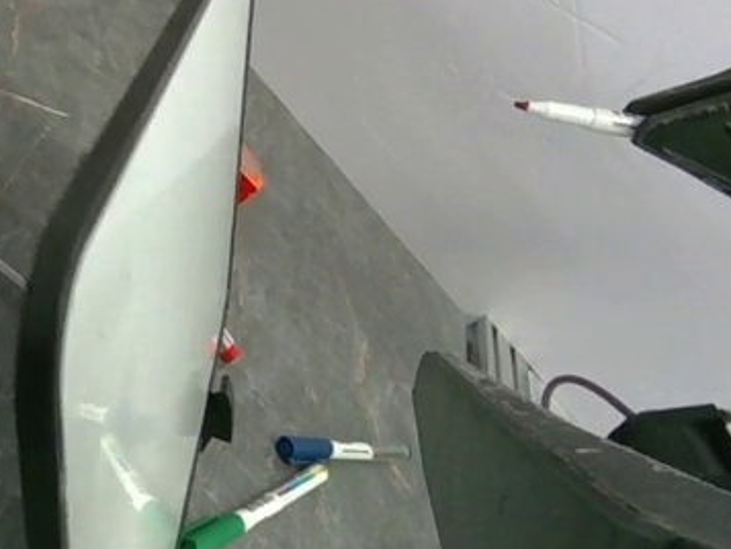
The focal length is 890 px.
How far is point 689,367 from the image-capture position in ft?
3.11

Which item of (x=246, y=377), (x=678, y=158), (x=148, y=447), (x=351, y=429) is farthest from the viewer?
(x=351, y=429)

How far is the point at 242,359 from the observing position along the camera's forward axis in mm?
494

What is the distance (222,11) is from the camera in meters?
0.25

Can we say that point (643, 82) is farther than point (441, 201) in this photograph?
No

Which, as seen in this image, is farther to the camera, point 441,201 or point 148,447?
point 441,201

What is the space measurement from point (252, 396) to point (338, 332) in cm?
15.2

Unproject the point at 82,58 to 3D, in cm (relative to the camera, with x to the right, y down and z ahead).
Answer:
(-18.1, -13.9, 54.6)

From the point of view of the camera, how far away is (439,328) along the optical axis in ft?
2.66

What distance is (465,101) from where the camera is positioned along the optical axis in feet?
2.77

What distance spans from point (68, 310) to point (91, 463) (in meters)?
0.04

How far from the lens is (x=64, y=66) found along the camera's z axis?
0.52 m

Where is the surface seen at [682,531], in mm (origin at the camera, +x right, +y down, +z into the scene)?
(26, 22, 83)

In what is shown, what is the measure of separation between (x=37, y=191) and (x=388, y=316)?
0.36 metres

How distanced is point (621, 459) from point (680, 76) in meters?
0.78

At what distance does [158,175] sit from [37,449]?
0.237 feet

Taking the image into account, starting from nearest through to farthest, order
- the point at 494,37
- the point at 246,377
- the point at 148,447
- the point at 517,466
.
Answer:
the point at 517,466 < the point at 148,447 < the point at 246,377 < the point at 494,37

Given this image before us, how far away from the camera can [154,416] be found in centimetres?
21.4

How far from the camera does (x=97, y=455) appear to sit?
5.72 inches

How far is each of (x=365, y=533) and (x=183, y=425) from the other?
235 mm

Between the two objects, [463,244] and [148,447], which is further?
[463,244]

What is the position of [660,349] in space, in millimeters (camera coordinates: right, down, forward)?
(279, 73, 943)

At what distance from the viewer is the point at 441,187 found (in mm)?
884
